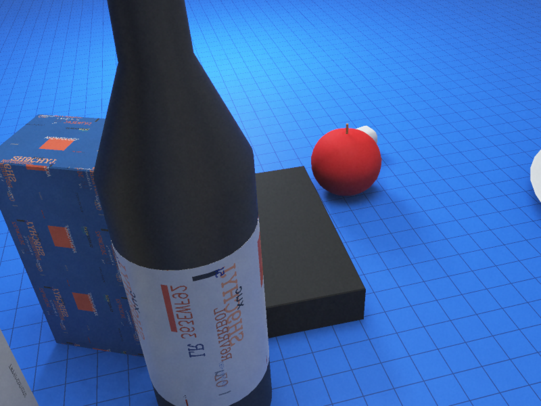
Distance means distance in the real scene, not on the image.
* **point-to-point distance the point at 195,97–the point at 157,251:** 2.8 in
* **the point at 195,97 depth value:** 9.0 in
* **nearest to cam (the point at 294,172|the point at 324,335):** The point at 324,335
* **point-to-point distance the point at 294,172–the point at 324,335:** 7.0 in
